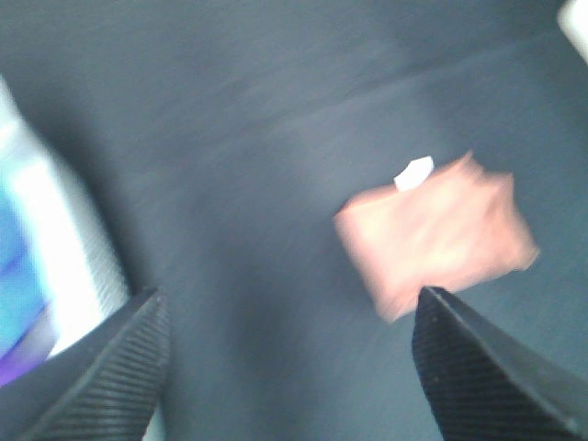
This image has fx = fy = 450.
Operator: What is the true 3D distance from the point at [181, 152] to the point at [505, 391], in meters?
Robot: 0.489 meters.
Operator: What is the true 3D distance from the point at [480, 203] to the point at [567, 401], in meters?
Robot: 0.489 meters.
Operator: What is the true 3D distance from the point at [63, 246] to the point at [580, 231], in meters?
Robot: 0.537 meters.
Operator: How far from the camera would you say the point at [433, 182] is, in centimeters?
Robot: 53.0 centimeters.
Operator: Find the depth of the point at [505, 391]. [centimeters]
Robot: 7.6 centimeters.
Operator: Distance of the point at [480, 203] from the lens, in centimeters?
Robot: 52.4 centimeters.
